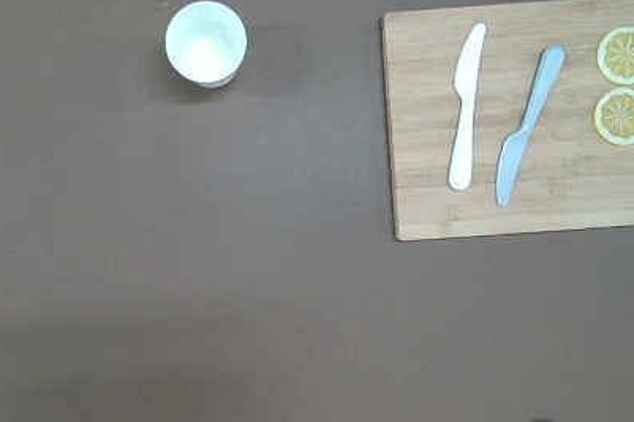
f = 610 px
Query: Find the distance between the cup and the camera. Answer in a sentence.
Result: In this image, the depth of the cup is roughly 62.5 centimetres.
Query: how wide the cup is? Answer in a sentence.
Result: The cup is roughly 7.9 centimetres across.
